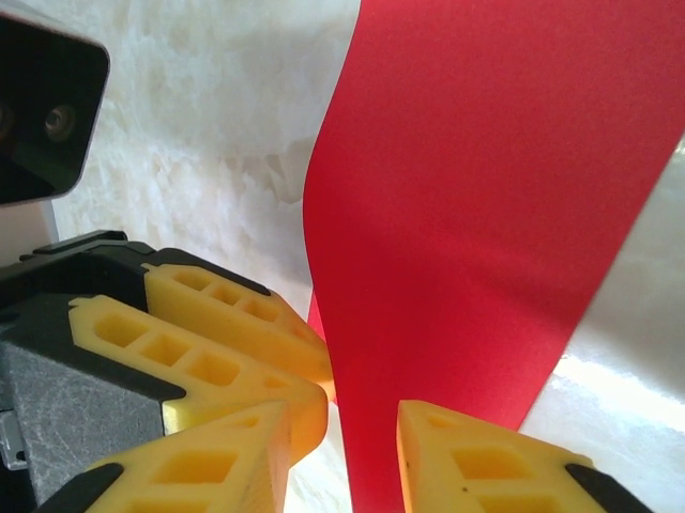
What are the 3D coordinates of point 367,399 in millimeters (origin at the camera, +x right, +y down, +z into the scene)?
(10, 53, 162)

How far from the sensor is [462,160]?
117mm

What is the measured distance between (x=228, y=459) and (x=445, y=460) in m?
0.036

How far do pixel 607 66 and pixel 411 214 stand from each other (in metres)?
0.062

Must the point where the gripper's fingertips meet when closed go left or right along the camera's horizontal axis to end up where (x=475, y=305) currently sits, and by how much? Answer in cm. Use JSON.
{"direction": "right", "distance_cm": 3.8}

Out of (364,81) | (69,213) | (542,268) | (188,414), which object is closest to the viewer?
(188,414)

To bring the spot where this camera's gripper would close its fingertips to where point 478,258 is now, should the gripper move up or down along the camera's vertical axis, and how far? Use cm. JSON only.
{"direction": "up", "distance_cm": 3.6}

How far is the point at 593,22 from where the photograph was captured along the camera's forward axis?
8.9 centimetres

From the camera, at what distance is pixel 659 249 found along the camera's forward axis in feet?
0.292

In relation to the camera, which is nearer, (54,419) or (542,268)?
(54,419)

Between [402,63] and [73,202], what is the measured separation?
447 millimetres

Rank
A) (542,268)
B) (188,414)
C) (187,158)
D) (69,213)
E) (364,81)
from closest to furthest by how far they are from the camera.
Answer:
(188,414)
(542,268)
(364,81)
(187,158)
(69,213)

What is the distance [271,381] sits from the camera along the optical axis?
0.333 feet

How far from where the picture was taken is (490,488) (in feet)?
0.189

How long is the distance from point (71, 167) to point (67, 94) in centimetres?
1.9

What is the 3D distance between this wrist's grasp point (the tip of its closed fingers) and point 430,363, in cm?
5.4

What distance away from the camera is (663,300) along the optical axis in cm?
9.0

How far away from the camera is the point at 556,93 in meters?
0.097

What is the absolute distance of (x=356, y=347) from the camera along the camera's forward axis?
0.533 ft

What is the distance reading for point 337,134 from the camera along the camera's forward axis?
149 mm

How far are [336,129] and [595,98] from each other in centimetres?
8.2

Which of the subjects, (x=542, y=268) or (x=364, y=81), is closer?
(x=542, y=268)

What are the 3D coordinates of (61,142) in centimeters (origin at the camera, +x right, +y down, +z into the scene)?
(-6.4, -2.7, 9.4)

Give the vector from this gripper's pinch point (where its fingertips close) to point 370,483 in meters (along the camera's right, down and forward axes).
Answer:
(0.011, 0.055, 0.076)

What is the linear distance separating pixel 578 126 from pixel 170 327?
4.28 inches

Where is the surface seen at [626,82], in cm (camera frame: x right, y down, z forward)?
(5.9, -3.7, 8.7)
